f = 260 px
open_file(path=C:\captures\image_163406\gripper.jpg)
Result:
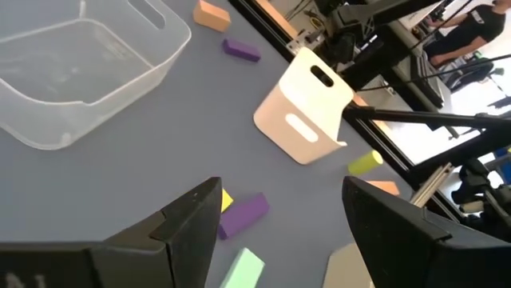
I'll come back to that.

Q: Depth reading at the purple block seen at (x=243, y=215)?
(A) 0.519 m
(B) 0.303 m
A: (B)
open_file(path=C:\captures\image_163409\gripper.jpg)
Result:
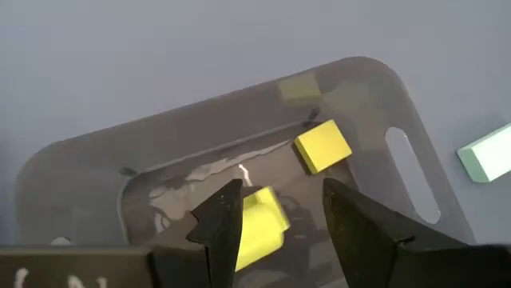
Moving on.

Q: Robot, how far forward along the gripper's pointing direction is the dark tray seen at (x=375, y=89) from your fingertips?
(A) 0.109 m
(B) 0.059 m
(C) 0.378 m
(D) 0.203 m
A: (B)
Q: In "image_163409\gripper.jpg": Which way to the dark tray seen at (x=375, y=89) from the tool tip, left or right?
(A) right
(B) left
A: (A)
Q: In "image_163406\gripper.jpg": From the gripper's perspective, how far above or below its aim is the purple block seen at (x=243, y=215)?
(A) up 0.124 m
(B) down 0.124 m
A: (B)
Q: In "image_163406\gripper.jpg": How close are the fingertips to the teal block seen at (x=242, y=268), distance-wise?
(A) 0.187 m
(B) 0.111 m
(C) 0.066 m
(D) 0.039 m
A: (A)
